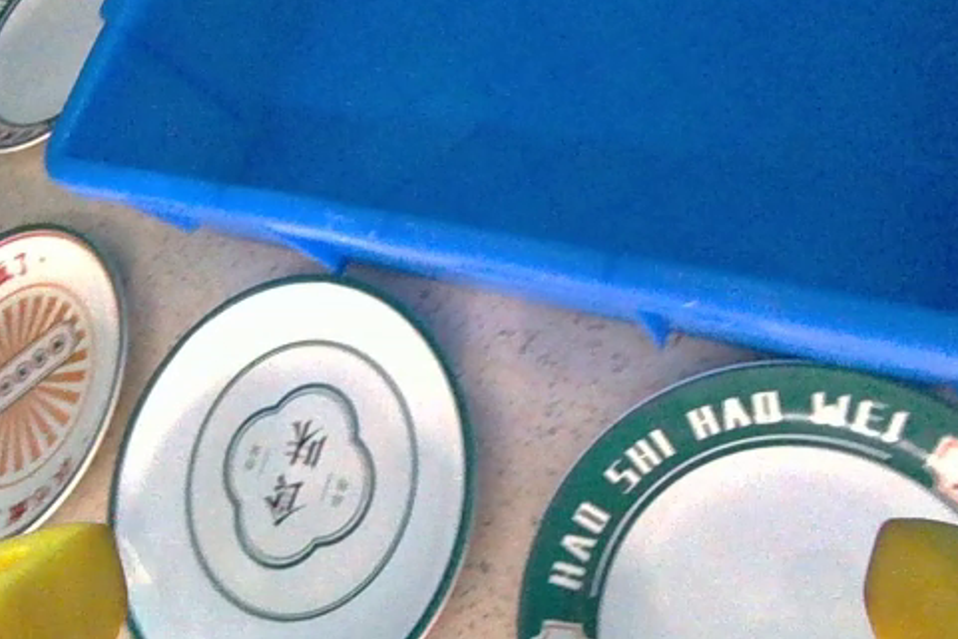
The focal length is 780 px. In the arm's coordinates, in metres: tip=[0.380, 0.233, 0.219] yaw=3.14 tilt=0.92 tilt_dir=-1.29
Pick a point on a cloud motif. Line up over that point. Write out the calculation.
Cloud motif: at (289, 484)
Spot straight below the gripper: (694, 593)
Offset right in the picture ≈ -0.164 m
Offset up in the picture ≈ 0.047 m
Picture right, in the arm's axes = (cos(yaw), sin(yaw)) = (cos(3.14), sin(3.14)) = (-1.000, 0.002)
Picture up, in the arm's axes = (-sin(yaw), cos(yaw)) = (-0.002, -1.000)
Move = offset right × picture right + offset up × picture up = -0.164 × (-1.000, 0.002) + 0.047 × (-0.002, -1.000) = (0.164, -0.047) m
New position = tip + move = (0.380, 0.233) + (0.164, -0.047) = (0.544, 0.186) m
Length of the move = √(0.164² + (-0.047)²) = 0.171 m
Lined up to begin with (within 0.02 m)? 0.171 ≥ 0.02, so no
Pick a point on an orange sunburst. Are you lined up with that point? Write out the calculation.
Orange sunburst: at (0, 385)
Spot straight below the gripper: (694, 593)
Offset right in the picture ≈ -0.356 m
Offset up in the picture ≈ 0.110 m
Picture right, in the arm's axes = (cos(yaw), sin(yaw)) = (cos(3.14), sin(3.14)) = (-1.000, 0.002)
Picture up, in the arm's axes = (-sin(yaw), cos(yaw)) = (-0.002, -1.000)
Move = offset right × picture right + offset up × picture up = -0.356 × (-1.000, 0.002) + 0.110 × (-0.002, -1.000) = (0.356, -0.111) m
New position = tip + move = (0.380, 0.233) + (0.356, -0.111) = (0.736, 0.122) m
Length of the move = √(0.356² + (-0.111)²) = 0.373 m
Lined up (within 0.02 m)? 0.373 ≥ 0.02, so no
